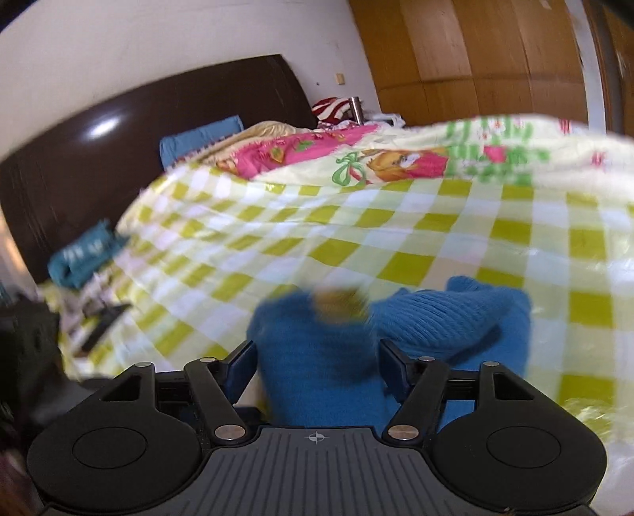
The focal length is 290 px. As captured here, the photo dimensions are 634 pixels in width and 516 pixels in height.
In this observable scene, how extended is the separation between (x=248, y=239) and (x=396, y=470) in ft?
1.784

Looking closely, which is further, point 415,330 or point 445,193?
point 445,193

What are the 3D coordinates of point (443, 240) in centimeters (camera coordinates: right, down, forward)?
(16.3, -4.6, 35.9)

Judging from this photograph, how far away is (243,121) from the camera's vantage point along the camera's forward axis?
1.190m

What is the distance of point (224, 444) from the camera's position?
0.054 metres

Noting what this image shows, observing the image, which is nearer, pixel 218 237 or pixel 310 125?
pixel 218 237

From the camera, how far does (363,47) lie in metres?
1.872

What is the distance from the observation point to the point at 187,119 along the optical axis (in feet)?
3.356

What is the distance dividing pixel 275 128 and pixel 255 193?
0.570 meters

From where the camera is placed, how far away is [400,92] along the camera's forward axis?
195.9cm

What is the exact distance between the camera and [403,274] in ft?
1.090

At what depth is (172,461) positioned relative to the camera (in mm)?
45

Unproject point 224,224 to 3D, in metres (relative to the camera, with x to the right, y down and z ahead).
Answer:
(-0.222, -0.122, 0.673)

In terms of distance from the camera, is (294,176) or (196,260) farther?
(294,176)

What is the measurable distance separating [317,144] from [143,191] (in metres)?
0.697

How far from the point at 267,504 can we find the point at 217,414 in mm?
29

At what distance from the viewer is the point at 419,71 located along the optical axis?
1742 millimetres

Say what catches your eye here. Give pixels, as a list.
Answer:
- blue knitted sweater (321, 373)
